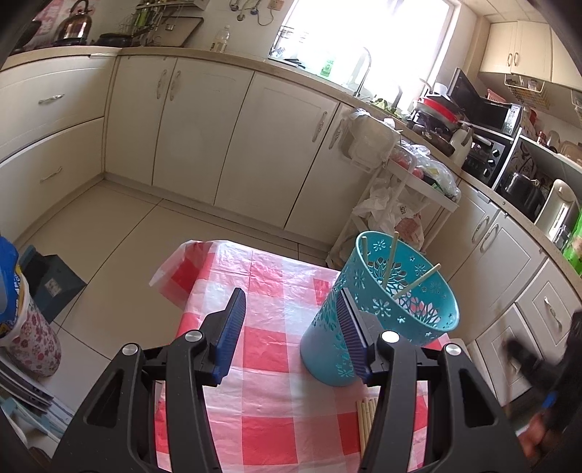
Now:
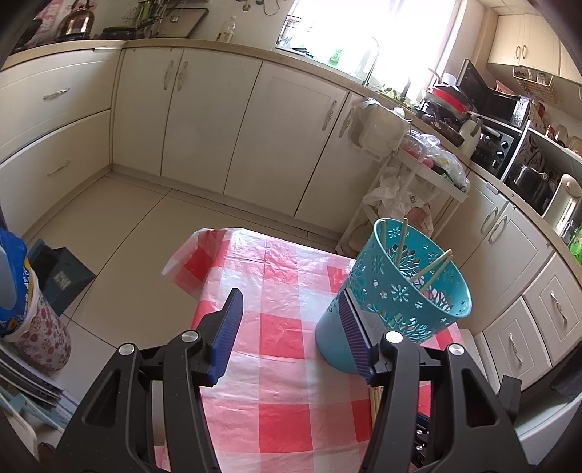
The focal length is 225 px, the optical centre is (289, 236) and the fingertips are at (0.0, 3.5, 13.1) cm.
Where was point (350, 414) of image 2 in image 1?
[336, 427]
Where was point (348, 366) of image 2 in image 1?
[334, 378]
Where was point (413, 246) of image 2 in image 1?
[399, 259]
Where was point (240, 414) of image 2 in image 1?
[223, 426]
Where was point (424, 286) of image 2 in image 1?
[411, 299]
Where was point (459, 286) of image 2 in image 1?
[447, 298]
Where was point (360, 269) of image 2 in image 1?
[341, 283]
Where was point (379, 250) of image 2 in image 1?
[361, 265]
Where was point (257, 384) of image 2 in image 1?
[240, 397]
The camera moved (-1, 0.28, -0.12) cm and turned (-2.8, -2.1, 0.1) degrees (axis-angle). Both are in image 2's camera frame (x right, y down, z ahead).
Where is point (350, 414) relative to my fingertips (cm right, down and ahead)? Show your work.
Match in image 1: (336, 427)
Lens distortion: too large to triangulate
Depth ≈ 19.1 cm
Right of the camera ≈ 7.1 cm
Down from the camera ≈ 20.6 cm
Offset = (right, down, depth) - fingertips = (7.1, 20.6, 19.1) - (0.0, 3.5, 13.1) = (7.1, 17.1, 6.0) cm
Is that point where the fingertips would close? no
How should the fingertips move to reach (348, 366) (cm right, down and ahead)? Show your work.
Match in image 1: (334, 378)
Lens distortion: too large to triangulate
Depth ≈ 22.7 cm
Right of the camera ≈ 7.0 cm
Down from the camera ≈ 15.4 cm
Offset = (right, down, depth) - fingertips = (7.0, 15.4, 22.7) - (0.0, 3.5, 13.1) = (7.0, 11.9, 9.6) cm
Is that point where the fingertips would close? no
